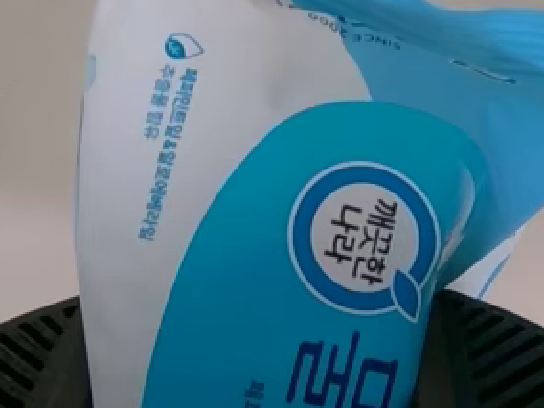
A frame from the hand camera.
[INFO] measured depth of the surface at (x=493, y=330): 11.0 centimetres
[INFO] measured depth of the surface at (x=374, y=318): 10.5 centimetres
[INFO] measured depth of the surface at (x=41, y=58): 24.7 centimetres
[INFO] measured depth of the surface at (x=232, y=31): 11.0 centimetres
[INFO] measured depth of the surface at (x=441, y=163): 11.0 centimetres
[INFO] measured depth of the surface at (x=161, y=98): 10.9 centimetres
[INFO] 3D dist the surface at (x=246, y=343) to the surface at (x=41, y=58): 17.2 centimetres
[INFO] depth to the surface at (x=246, y=343): 10.4 centimetres
